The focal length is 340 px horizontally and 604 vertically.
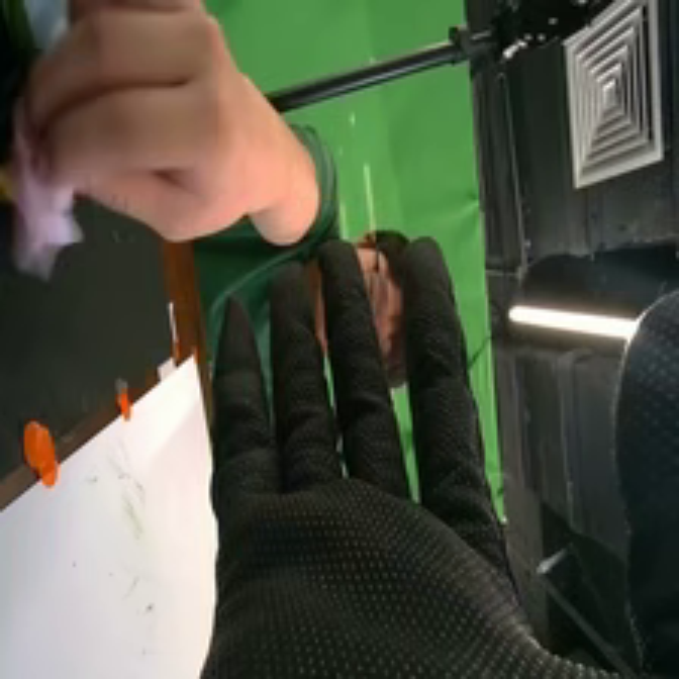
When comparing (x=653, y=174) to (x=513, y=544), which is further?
(x=513, y=544)

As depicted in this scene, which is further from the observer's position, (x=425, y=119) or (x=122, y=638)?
(x=425, y=119)

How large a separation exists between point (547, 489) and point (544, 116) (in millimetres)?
1445

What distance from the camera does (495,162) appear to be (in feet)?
8.939

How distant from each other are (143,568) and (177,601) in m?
0.059

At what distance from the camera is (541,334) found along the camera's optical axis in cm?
238.4

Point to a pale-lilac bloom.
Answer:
(43, 225)

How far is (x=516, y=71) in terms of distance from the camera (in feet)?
8.040

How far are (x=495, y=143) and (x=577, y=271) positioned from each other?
91.6cm

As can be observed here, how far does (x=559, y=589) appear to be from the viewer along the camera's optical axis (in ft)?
7.477

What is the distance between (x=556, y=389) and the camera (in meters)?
2.272

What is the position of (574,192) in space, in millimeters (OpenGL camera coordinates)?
(1408, 495, -2064)

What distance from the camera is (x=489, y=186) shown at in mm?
2809

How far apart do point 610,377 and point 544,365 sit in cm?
48.0

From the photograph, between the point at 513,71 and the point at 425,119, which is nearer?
the point at 425,119

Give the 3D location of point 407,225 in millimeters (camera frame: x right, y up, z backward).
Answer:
(289, 279, -1526)

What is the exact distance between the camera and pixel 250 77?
1313 mm

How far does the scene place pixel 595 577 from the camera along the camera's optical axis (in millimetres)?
2104
